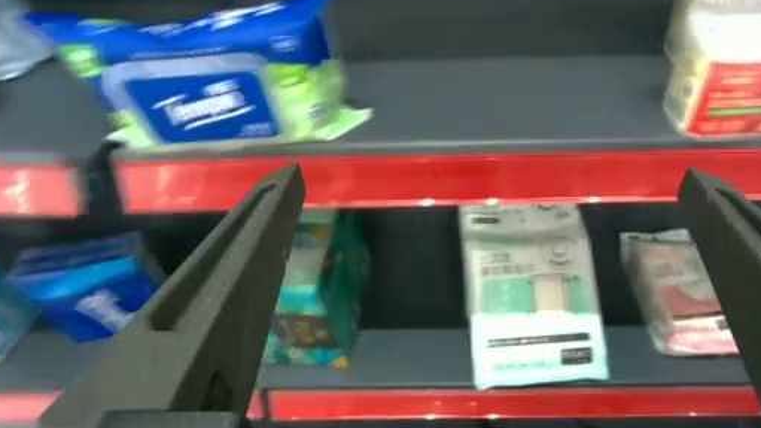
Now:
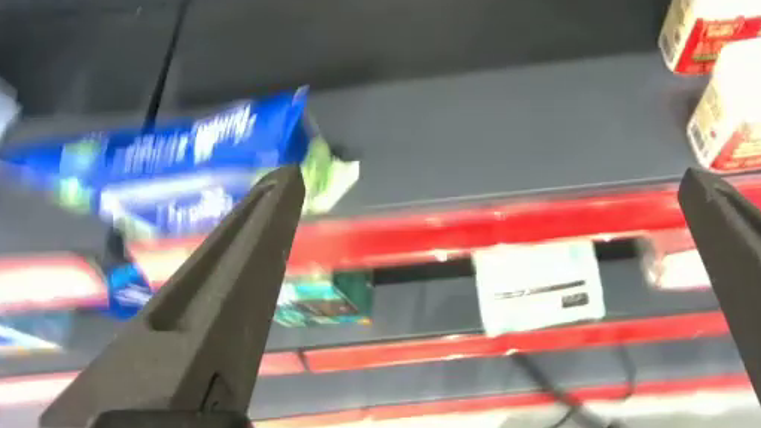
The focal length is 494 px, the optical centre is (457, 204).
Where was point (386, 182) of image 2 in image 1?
[392, 125]
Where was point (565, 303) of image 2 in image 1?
[564, 359]
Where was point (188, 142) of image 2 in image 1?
[208, 23]
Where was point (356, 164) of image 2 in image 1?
[366, 110]
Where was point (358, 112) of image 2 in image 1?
[373, 79]
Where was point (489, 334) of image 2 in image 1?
[478, 389]
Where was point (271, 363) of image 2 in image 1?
hidden
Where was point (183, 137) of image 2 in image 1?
[204, 21]
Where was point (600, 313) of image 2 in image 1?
[602, 375]
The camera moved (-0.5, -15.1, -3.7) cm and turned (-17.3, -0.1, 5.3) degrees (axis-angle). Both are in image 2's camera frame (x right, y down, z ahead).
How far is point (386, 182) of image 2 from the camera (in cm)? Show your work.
Match in image 1: (392, 125)
Lens distortion: small
With the camera's turn undone = (392, 125) rotated by (17.3, 0.1, -5.3) degrees = (371, -33)
Disparity in y = -33 − 182 = -215 px
Pixels from centre = -33 − 204 = -237 px
Depth = (focal length × move down − pixels from centre × move ahead) ÷ disparity = (494 × (-15.1) − (-237) × (-3.7)) ÷ (-215) = (-7459.4 − 876.9) ÷ (-215) = -8336.3 ÷ (-215) = 38.8 cm
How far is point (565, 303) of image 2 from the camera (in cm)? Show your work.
Match in image 1: (564, 359)
Lens distortion: small
With the camera's turn undone = (564, 359) rotated by (17.3, 0.1, -5.3) degrees = (567, 195)
Disparity in y = 195 − 303 = -108 px
Pixels from centre = 195 − 204 = -9 px
Depth = (focal length × move down − pixels from centre × move ahead) ÷ disparity = (494 × (-15.1) − (-9) × (-3.7)) ÷ (-108) = (-7459.4 − 33.3) ÷ (-108) = -7492.7 ÷ (-108) = 69.4 cm
